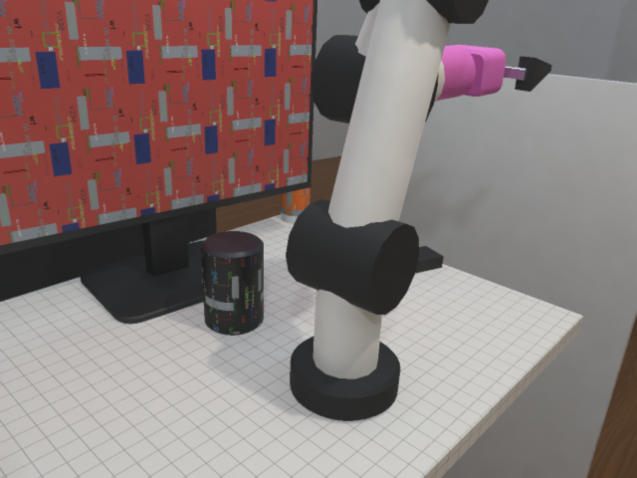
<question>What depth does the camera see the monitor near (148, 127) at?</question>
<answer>69.3 cm.</answer>
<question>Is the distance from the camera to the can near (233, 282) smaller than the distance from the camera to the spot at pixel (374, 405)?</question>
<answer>No.</answer>
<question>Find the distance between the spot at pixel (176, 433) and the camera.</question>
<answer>51.2 cm.</answer>
